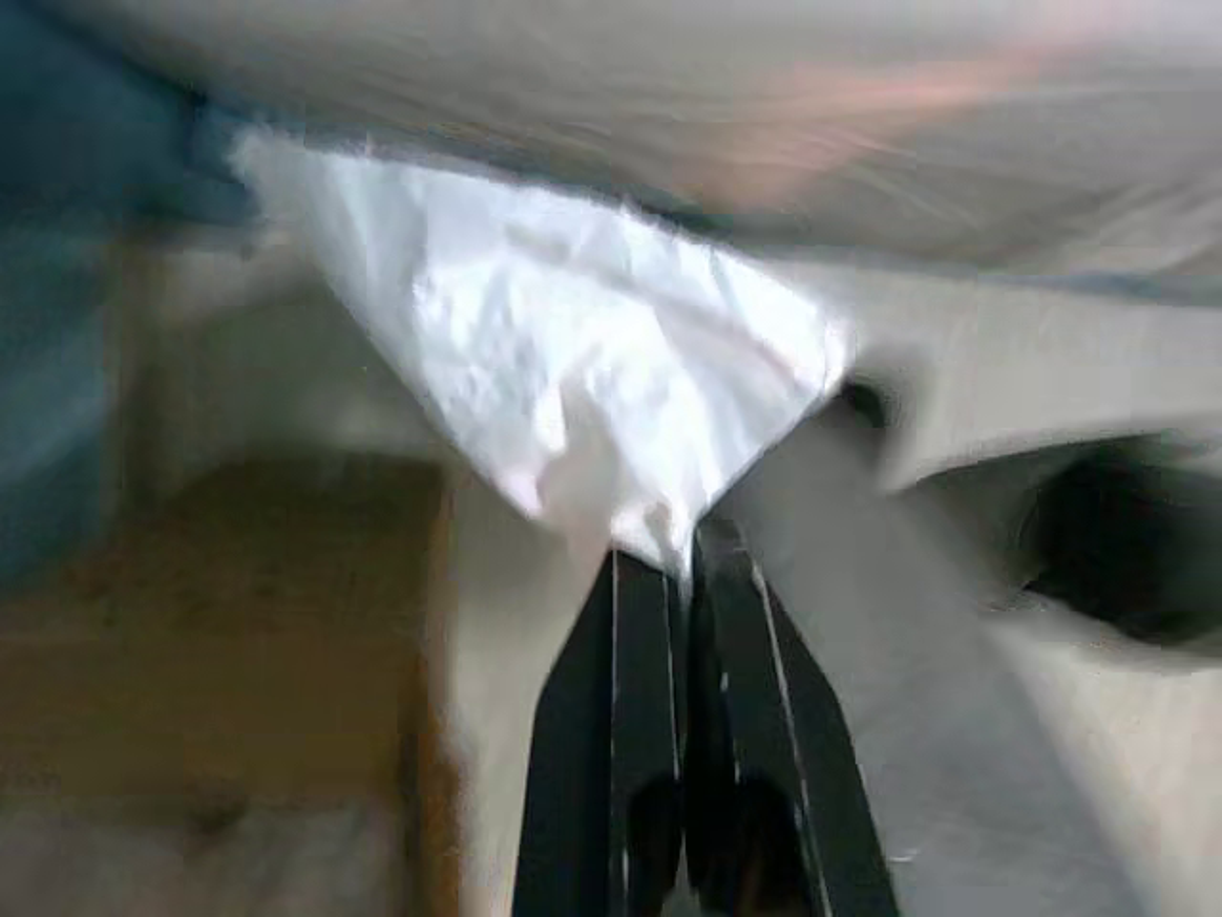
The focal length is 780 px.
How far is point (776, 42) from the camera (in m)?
0.27
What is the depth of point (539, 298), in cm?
10.0
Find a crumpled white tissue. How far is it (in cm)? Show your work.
Pixel: (575, 365)
Edges: (462, 452), (567, 195)
Span in pixels = √((567 - 462)² + (452 - 195)²) = 278 px
Actual span ≈ 3.8 cm
Depth = focal length · actual span / span in pixels = 780 · 3.8 / 278 = 10.7 cm
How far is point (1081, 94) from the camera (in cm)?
26.8
